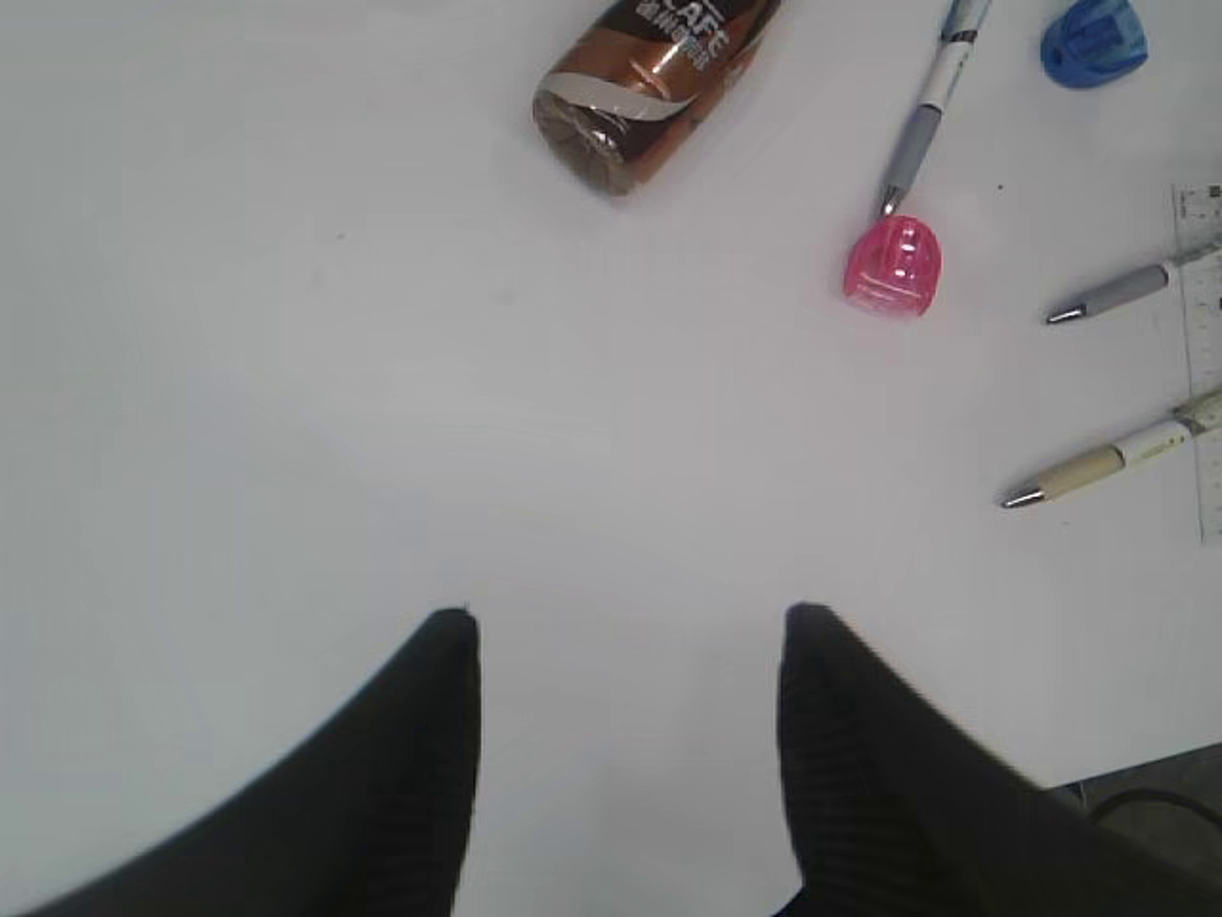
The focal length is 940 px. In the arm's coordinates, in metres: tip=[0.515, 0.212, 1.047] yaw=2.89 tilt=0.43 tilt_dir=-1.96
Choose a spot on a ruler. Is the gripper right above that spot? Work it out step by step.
Ruler: at (1198, 201)
Where the gripper would land: (577, 538)
Offset right in the picture ≈ 0.279 m
Offset up in the picture ≈ 0.153 m
Picture right, in the arm's axes = (cos(yaw), sin(yaw)) = (cos(2.89), sin(2.89)) = (-0.969, 0.249)
Picture up, in the arm's axes = (-sin(yaw), cos(yaw)) = (-0.249, -0.969)
Move = offset right × picture right + offset up × picture up = 0.279 × (-0.969, 0.249) + 0.153 × (-0.249, -0.969) = (-0.308, -0.079) m
Target = tip + move = (0.515, 0.212) + (-0.308, -0.079) = (0.207, 0.133) m
Distance to move = √((-0.308)² + (-0.079)²) = 0.318 m
Lined up (within 0.02 m)? 0.318 ≥ 0.02, so no
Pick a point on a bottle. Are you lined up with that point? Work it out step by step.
Bottle: at (655, 65)
Where the gripper would land: (577, 538)
Offset right in the picture ≈ 0.026 m
Offset up in the picture ≈ 0.182 m
Picture right, in the arm's axes = (cos(yaw), sin(yaw)) = (cos(2.89), sin(2.89)) = (-0.969, 0.249)
Picture up, in the arm's axes = (-sin(yaw), cos(yaw)) = (-0.249, -0.969)
Move = offset right × picture right + offset up × picture up = 0.026 × (-0.969, 0.249) + 0.182 × (-0.249, -0.969) = (-0.071, -0.170) m
Target = tip + move = (0.515, 0.212) + (-0.071, -0.170) = (0.444, 0.042) m
Distance to move = √((-0.071)² + (-0.170)²) = 0.184 m
Lined up (within 0.02 m)? 0.184 ≥ 0.02, so no
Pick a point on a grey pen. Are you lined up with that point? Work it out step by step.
Grey pen: at (898, 180)
Where the gripper would land: (577, 538)
Offset right in the picture ≈ 0.138 m
Offset up in the picture ≈ 0.157 m
Picture right, in the arm's axes = (cos(yaw), sin(yaw)) = (cos(2.89), sin(2.89)) = (-0.969, 0.249)
Picture up, in the arm's axes = (-sin(yaw), cos(yaw)) = (-0.249, -0.969)
Move = offset right × picture right + offset up × picture up = 0.138 × (-0.969, 0.249) + 0.157 × (-0.249, -0.969) = (-0.173, -0.118) m
Target = tip + move = (0.515, 0.212) + (-0.173, -0.118) = (0.342, 0.094) m
Distance to move = √((-0.173)² + (-0.118)²) = 0.209 m
Lined up (within 0.02 m)? 0.209 ≥ 0.02, so no
